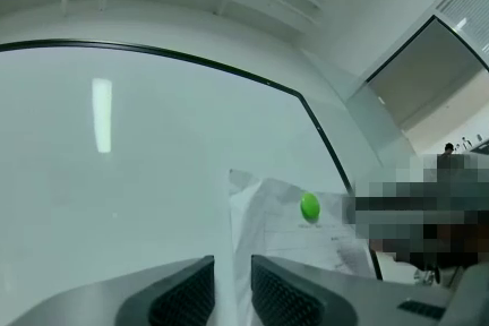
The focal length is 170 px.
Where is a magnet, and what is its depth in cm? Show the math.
Pixel: (308, 208)
Edge pixels: (310, 192), (310, 222)
Size in pixels = 222 - 192 = 30 px
Actual size ≈ 3.4 cm
Distance from the camera = focal length * actual size / size in pixels = 170 * 3.4 / 30 = 19.3 cm
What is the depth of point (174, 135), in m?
0.141
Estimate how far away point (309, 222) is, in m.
0.174
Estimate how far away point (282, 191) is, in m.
0.173
